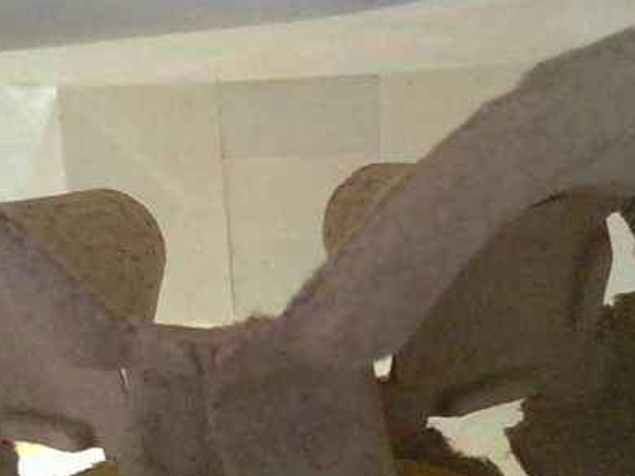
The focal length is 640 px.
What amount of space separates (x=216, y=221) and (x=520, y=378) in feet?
0.591

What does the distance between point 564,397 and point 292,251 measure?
0.541 ft

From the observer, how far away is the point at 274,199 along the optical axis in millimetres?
269

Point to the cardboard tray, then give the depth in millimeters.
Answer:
(245, 400), 62 millimeters

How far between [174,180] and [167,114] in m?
0.028

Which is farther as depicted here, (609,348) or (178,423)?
(609,348)

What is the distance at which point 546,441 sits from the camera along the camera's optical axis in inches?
4.76

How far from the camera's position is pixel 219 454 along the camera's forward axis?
0.202 ft

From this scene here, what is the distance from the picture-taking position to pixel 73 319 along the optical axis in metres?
0.060

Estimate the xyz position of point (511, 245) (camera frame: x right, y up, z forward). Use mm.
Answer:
(29, -1, 101)

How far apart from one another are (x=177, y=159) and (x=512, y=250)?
0.192 metres

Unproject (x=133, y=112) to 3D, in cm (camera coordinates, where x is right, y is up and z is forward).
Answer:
(-7.8, 5.3, 26.4)

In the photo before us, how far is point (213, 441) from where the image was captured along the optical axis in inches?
2.45

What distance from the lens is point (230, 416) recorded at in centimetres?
6.2

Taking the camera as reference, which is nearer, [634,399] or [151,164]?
[634,399]

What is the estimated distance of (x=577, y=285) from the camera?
0.363ft

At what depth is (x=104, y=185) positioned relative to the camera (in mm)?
272

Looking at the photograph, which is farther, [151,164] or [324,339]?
[151,164]
